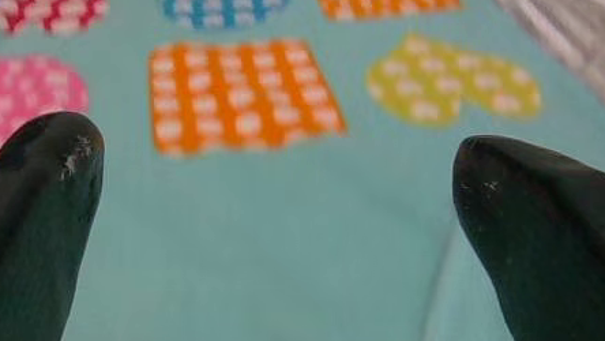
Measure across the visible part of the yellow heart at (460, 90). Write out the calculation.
Actual size ≈ 12.6 cm
Endpoints: (370, 67), (537, 111)
Size in pixels = √((537 - 370)² + (111 - 67)²) = 173 px
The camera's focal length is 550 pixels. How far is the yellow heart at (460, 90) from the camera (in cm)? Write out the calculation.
Distance = focal length · actual size / size in pixels = 550 · 12.6 / 173 = 40.1 cm
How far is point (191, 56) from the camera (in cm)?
46.4
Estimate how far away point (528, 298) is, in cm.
7.8
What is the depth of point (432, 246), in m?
0.299
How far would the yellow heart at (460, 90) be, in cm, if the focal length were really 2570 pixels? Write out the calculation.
Distance = focal length · actual size / size in pixels = 2570 · 12.6 / 173 = 187.2 cm
